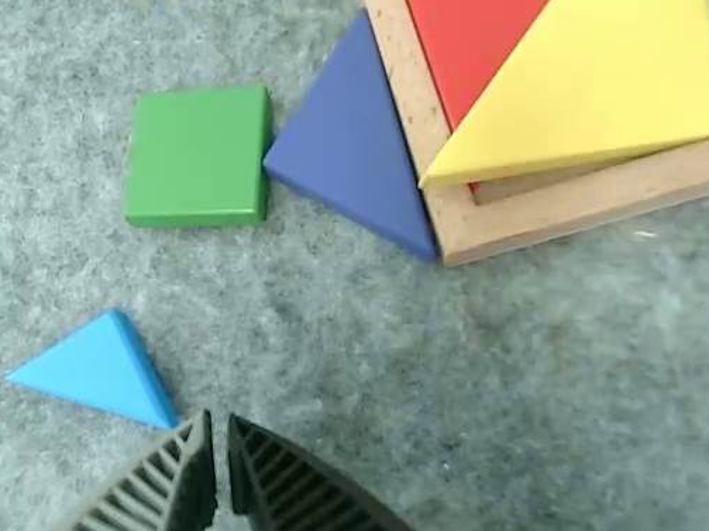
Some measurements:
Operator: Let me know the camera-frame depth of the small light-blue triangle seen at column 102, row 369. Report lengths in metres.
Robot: 0.172 metres
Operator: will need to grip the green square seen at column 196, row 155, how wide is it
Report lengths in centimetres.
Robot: 4.0 centimetres
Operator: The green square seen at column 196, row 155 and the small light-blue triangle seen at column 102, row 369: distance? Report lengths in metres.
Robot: 0.063 metres
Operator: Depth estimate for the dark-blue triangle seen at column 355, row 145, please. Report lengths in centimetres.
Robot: 16.4 centimetres
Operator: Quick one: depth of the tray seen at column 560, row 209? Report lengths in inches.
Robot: 5.8 inches
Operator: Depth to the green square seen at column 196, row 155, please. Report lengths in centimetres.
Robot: 17.5 centimetres
